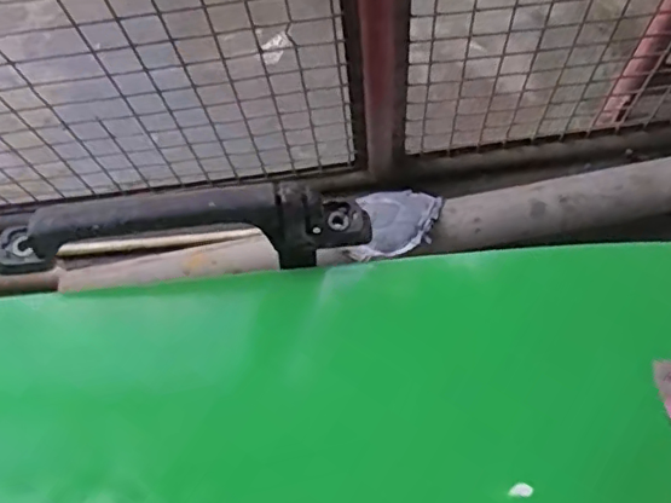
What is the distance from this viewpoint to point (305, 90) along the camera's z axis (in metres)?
0.989

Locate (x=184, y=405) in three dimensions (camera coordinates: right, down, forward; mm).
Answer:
(-280, 286, 1290)

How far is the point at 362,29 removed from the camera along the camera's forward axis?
863mm

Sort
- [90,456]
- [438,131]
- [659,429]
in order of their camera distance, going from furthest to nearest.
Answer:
[90,456], [438,131], [659,429]

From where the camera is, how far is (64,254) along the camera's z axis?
1.223 meters

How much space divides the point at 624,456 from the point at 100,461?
44.46 inches

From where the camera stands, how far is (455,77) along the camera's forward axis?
990 mm

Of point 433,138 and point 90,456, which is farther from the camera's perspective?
point 90,456

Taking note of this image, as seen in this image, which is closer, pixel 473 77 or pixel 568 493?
pixel 568 493

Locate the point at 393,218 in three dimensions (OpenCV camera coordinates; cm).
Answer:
(9.2, -5.2, 108.5)

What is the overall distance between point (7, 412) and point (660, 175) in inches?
45.43

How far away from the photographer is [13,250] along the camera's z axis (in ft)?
1.698

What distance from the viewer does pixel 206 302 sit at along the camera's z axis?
126.6 centimetres

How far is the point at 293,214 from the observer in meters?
0.514

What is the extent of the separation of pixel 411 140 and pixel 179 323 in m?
0.529

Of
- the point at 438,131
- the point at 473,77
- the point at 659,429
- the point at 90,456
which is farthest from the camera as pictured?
the point at 90,456

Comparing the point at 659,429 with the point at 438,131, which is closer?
the point at 659,429

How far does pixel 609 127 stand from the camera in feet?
3.909

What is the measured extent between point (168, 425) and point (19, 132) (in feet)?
1.918

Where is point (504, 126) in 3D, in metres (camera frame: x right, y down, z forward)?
(0.278, -0.206, 1.128)

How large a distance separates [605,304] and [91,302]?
2.873 feet

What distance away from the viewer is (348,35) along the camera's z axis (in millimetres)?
887

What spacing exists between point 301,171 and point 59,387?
0.550 m
